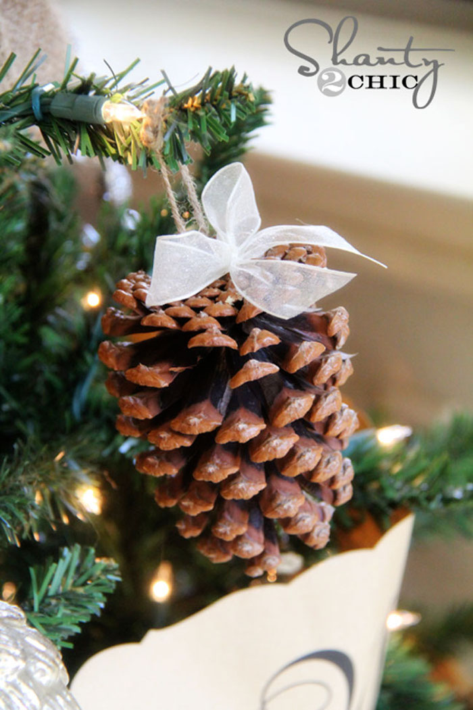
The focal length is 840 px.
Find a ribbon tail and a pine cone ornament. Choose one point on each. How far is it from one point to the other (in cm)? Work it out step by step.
Ribbon tail: at (299, 239), depth ≈ 28.8 cm
Pine cone ornament: at (238, 379), depth ≈ 27.6 cm
Offset across the image ≈ 5.2 cm
Depth offset = 28.8 − 27.6 = 1.2 cm
Total distance = √(offset across the image² + depth offset²) = √(5.2² + 1.2²) = 5.3 cm
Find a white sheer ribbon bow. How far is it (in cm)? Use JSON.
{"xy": [244, 254], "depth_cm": 29.2}
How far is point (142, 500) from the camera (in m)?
0.39
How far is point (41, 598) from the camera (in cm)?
29.1
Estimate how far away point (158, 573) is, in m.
0.38
